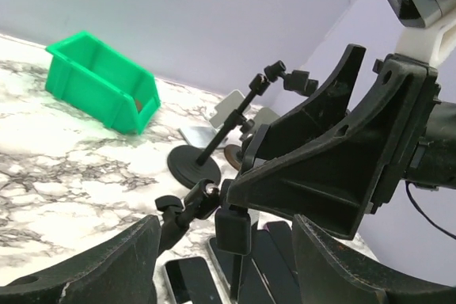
Measured at the fingertips, my distance to the green bin at <90, 76> is 44.2 cm.
The fingertips would draw level with the dark phone at <270, 262> after a forward move of 16.0 cm.
To grasp the dark phone at <270, 262>, the jaws have to slide right.
